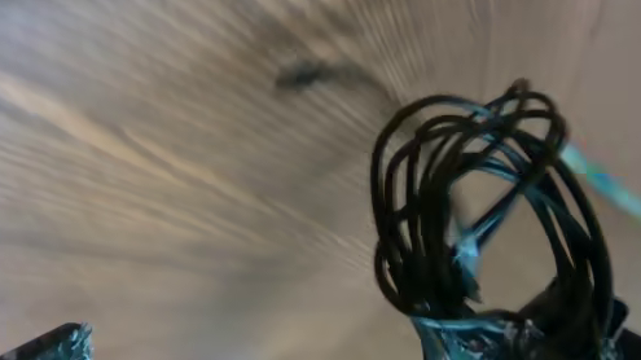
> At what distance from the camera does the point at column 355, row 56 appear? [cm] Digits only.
26.9
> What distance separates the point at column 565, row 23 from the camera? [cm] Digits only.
45.3
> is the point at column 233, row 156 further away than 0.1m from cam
Yes
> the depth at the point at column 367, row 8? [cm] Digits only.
24.5
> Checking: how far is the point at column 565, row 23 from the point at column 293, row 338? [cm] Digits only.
54.2
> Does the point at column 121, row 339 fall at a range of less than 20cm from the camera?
No
